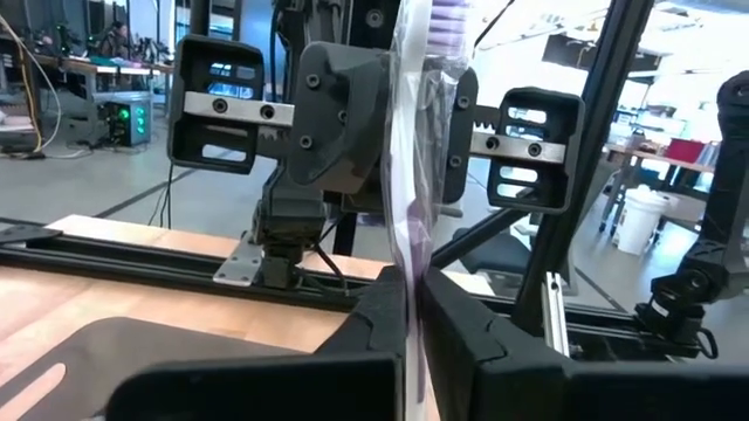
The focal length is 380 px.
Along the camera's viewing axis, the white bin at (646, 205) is 358.1 centimeters out.
